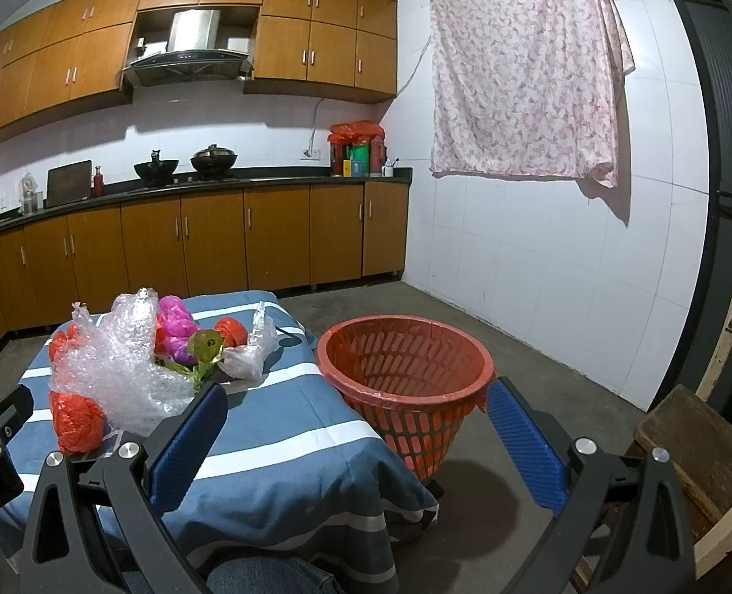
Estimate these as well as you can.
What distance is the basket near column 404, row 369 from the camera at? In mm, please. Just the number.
637

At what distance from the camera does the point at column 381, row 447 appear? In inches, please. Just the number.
12

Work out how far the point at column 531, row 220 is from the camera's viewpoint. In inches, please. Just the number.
54

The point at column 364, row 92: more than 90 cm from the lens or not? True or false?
True.

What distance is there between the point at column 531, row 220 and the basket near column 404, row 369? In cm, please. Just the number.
117

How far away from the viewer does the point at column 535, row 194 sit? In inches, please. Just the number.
52

